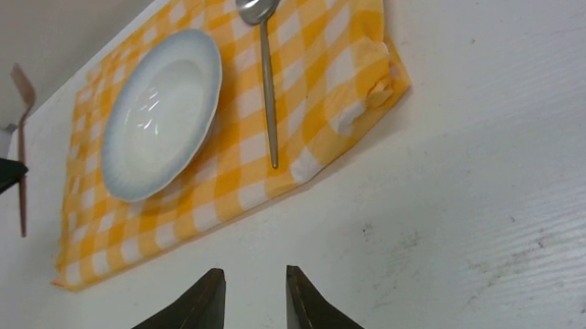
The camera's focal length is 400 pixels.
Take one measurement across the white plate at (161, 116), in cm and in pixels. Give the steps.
Physical span ≈ 17.6 cm
Edge pixels: (114, 196), (209, 37)
Span in pixels = √((209 - 114)² + (196 - 37)²) = 185 px
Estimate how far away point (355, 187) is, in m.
0.275
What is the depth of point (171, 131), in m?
0.408
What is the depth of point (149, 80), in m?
0.432
